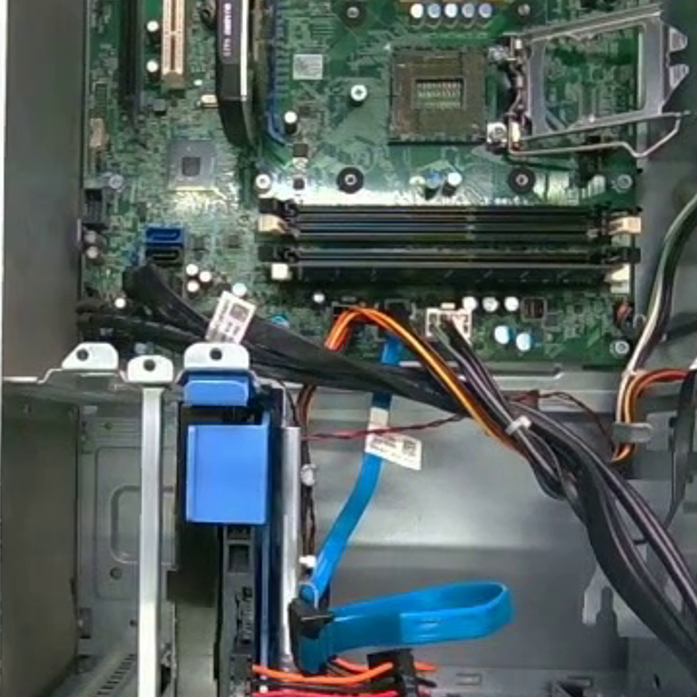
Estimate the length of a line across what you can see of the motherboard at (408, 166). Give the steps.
Physical span ≈ 24.5 cm
Endpoints: (86, 163), (636, 169)
Span in the image = √((636 − 86)² + (169 − 163)²) = 550 px
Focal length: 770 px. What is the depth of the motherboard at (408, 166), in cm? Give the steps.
Depth = focal length × physical span / span in the image = 770 × 24.5 / 550 = 34.3 cm
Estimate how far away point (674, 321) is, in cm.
34.4
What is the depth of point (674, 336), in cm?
34.2
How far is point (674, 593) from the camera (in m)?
0.242
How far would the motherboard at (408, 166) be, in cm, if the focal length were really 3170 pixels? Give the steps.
Depth = focal length × physical span / span in the image = 3170 × 24.5 / 550 = 141.2 cm
